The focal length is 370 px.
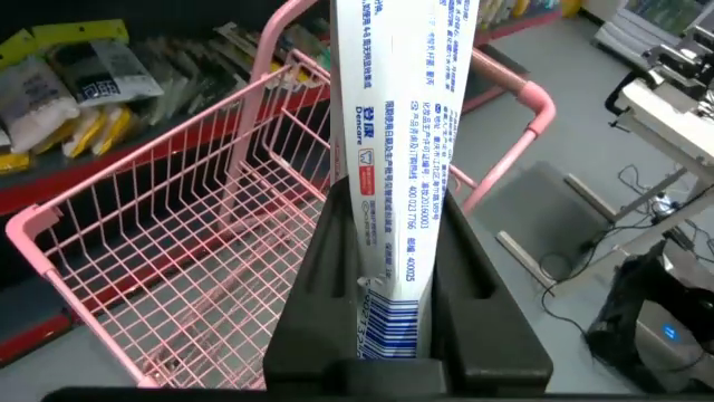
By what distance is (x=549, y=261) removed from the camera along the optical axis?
157.6cm

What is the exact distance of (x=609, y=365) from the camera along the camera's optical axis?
4.404 ft

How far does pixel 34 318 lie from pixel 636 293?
6.373 feet

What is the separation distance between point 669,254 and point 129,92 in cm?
188.2

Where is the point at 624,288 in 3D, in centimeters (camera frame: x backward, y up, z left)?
(-142.2, -33.2, -108.6)

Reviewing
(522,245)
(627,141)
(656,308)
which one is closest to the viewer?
(656,308)

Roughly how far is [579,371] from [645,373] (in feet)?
0.687

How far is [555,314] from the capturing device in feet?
4.600

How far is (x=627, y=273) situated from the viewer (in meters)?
1.496

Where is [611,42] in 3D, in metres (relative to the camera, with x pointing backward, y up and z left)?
(-3.214, 1.436, -2.356)

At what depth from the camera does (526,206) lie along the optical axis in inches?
68.86

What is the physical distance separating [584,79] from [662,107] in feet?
6.843

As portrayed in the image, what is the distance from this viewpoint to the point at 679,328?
1214 millimetres

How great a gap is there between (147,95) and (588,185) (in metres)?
2.145

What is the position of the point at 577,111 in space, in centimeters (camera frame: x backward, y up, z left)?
(-246.3, 63.1, -156.1)

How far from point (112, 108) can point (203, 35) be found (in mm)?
396

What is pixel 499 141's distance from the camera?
2.033m

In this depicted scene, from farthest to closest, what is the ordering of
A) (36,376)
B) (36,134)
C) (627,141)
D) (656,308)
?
(627,141) > (656,308) > (36,376) > (36,134)

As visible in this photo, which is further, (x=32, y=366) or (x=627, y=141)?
(x=627, y=141)

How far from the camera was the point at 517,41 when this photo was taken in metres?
2.818

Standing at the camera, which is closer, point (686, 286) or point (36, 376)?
point (36, 376)

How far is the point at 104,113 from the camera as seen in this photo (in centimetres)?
69.9

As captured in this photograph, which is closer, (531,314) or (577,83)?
(531,314)
